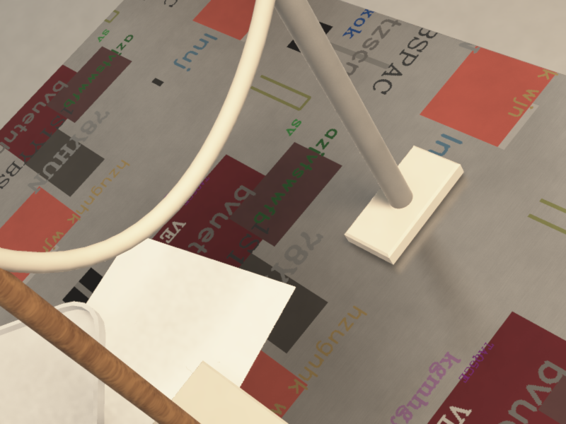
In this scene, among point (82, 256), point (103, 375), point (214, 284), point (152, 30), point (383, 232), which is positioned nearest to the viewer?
point (82, 256)

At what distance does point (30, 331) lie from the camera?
2.938ft

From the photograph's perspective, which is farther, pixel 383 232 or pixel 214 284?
pixel 214 284

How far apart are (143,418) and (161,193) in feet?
0.798

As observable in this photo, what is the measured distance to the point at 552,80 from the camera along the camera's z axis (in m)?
0.806

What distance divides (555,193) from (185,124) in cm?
40.5

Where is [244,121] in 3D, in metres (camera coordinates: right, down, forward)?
(-0.039, -0.091, 0.940)

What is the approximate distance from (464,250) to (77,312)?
374 millimetres

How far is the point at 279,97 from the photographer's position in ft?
3.079

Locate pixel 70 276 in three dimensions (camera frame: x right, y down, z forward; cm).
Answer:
(-21.1, 6.4, 92.1)

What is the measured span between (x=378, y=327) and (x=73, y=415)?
0.931 feet

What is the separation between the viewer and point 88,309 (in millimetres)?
869

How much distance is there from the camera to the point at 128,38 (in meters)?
1.106

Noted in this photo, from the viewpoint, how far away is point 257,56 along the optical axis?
0.601 metres

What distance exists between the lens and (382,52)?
35.95 inches

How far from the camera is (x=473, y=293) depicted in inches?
28.43

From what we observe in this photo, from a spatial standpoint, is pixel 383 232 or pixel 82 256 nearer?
pixel 82 256

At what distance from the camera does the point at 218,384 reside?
0.755 meters

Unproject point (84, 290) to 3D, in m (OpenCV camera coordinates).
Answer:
(-0.193, 0.076, 0.902)

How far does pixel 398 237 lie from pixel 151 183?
30.0 centimetres

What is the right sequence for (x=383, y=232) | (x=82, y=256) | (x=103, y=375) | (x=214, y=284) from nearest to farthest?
(x=82, y=256)
(x=103, y=375)
(x=383, y=232)
(x=214, y=284)

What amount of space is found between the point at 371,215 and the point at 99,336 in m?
0.273
